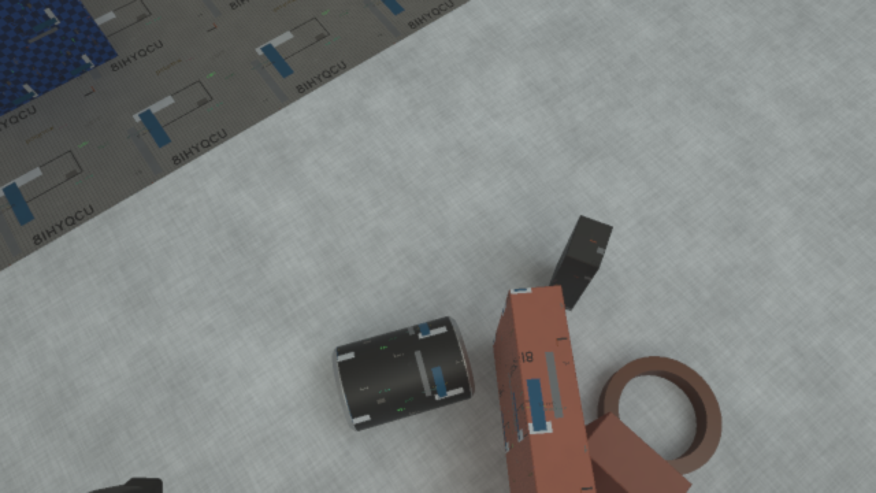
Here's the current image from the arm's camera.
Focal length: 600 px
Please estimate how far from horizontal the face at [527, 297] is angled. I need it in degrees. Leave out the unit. 0
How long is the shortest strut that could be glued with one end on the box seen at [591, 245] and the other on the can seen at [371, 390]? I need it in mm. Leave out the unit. 94
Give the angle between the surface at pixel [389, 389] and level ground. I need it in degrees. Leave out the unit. 28
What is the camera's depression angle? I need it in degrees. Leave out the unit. 67
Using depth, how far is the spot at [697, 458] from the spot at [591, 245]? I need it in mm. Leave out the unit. 204
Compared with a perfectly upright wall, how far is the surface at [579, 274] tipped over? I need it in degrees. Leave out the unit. 0
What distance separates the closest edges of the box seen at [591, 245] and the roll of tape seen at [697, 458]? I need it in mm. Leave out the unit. 69
